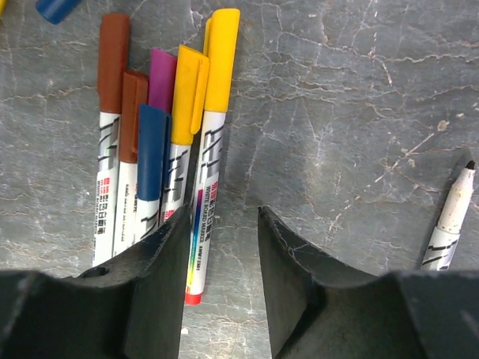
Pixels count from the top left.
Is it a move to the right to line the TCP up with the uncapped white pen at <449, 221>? yes
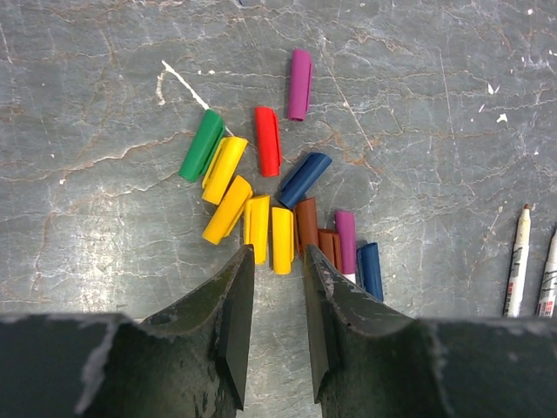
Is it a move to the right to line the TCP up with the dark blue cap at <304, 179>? yes
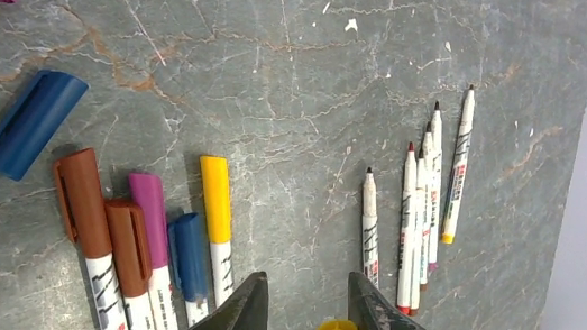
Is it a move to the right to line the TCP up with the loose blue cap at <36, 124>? no
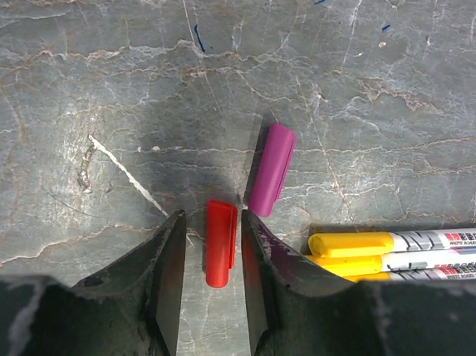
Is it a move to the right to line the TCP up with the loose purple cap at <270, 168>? yes
